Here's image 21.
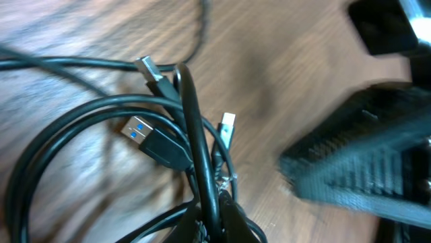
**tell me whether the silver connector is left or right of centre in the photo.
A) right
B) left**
B

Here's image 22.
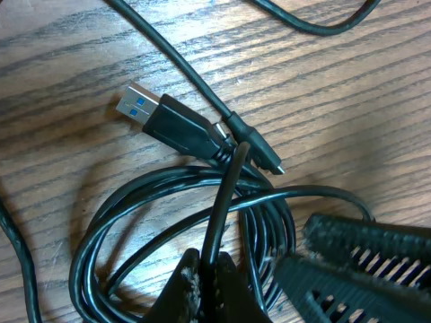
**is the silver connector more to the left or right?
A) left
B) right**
A

